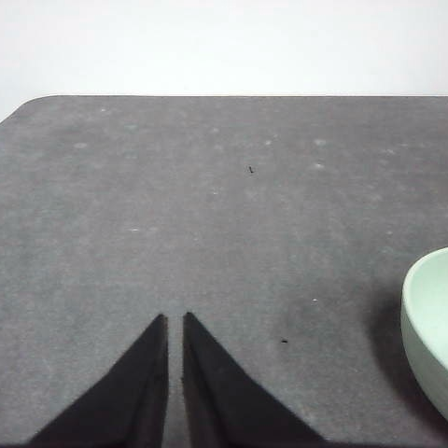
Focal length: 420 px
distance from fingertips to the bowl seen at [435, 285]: 200 mm.
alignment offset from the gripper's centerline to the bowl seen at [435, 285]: Right by 152 mm, then down by 51 mm.
